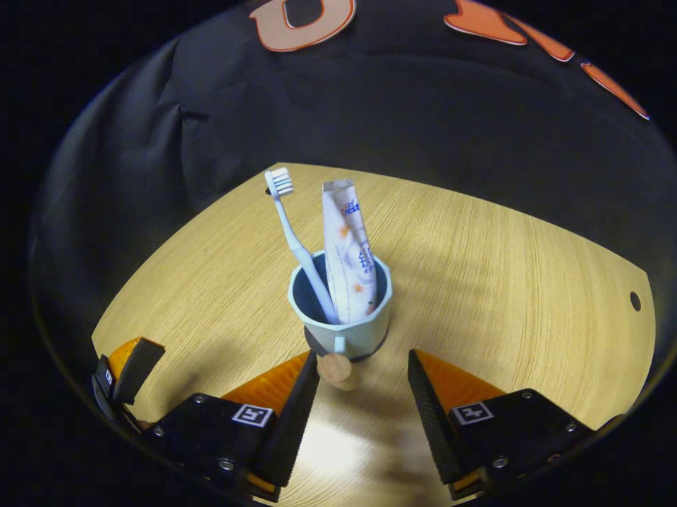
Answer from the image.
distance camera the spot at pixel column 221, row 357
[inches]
9.1
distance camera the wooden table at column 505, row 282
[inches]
10.0
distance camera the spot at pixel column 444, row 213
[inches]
15.0
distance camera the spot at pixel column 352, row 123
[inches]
15.2
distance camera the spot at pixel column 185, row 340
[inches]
9.9
